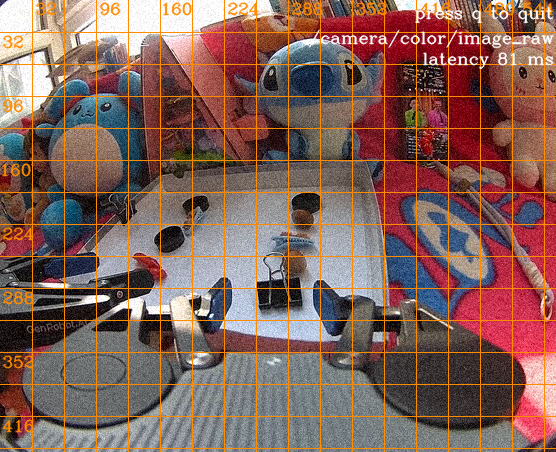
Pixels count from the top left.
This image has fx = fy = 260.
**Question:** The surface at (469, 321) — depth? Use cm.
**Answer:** Around 14.0 cm.

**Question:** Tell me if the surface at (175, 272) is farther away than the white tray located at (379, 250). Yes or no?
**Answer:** Yes.

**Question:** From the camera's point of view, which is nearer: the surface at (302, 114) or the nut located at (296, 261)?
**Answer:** The nut located at (296, 261).

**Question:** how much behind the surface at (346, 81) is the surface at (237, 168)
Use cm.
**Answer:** Around 7.7 cm.

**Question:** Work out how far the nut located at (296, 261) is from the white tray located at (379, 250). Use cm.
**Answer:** Around 6.6 cm.

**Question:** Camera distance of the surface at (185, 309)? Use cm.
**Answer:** Around 8.4 cm.

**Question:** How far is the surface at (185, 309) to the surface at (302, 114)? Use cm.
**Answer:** Around 26.3 cm.

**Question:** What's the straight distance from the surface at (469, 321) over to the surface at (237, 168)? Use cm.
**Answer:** Around 30.7 cm.

